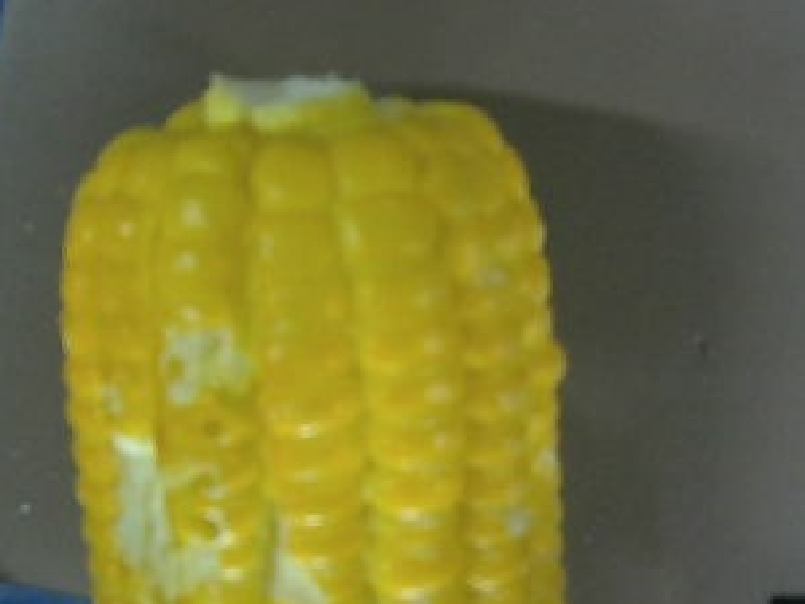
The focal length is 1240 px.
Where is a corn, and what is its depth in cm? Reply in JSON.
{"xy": [312, 355], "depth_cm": 10.8}
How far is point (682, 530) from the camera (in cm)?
16.0
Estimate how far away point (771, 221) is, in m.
0.154
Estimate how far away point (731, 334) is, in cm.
15.6
